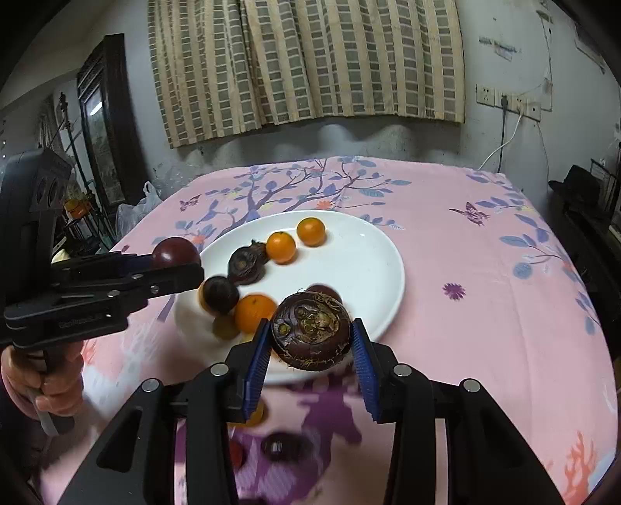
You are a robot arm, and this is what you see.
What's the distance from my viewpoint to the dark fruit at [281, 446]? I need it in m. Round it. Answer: 0.13 metres
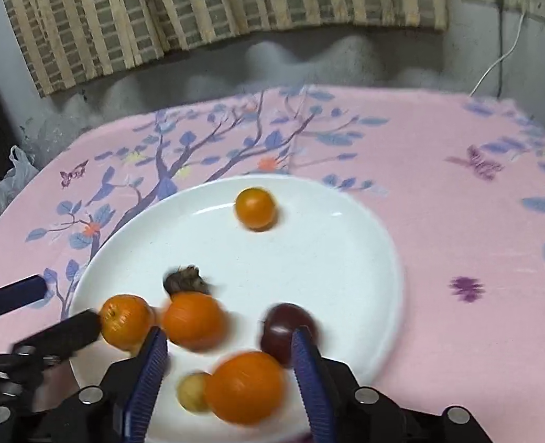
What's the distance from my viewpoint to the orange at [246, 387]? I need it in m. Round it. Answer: 0.15 metres
